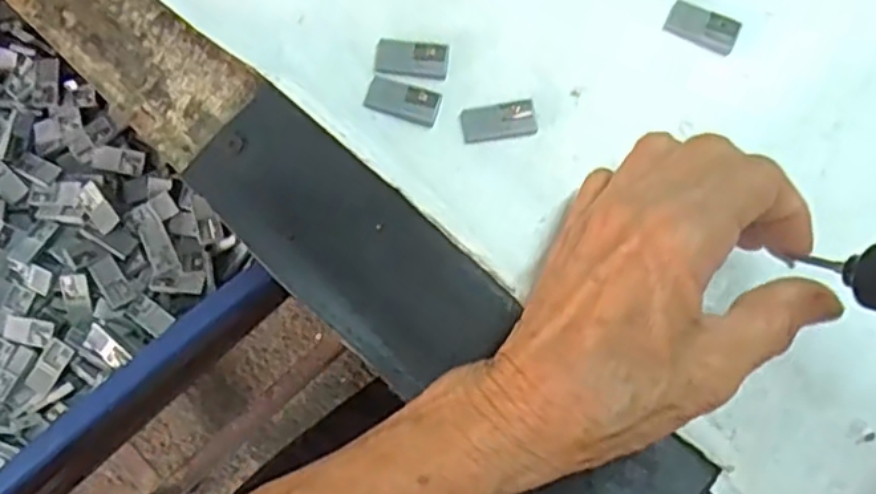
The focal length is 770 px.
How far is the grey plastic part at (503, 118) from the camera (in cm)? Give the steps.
Edge pixels: (461, 127), (535, 116)
True span ≈ 2.9 cm
Apparent span = √((535 - 461)² + (127 - 116)²) = 75 px
Depth = focal length · true span / apparent span = 770 · 2.9 / 75 = 29.8 cm
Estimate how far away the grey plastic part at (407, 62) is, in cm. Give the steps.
Edge pixels: (375, 54), (448, 63)
True span ≈ 2.9 cm
Apparent span = √((448 - 375)² + (63 - 54)²) = 74 px
Depth = focal length · true span / apparent span = 770 · 2.9 / 74 = 30.2 cm
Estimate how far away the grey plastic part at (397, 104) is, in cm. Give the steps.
Edge pixels: (368, 89), (438, 112)
True span ≈ 2.8 cm
Apparent span = √((438 - 368)² + (112 - 89)²) = 74 px
Depth = focal length · true span / apparent span = 770 · 2.8 / 74 = 29.1 cm
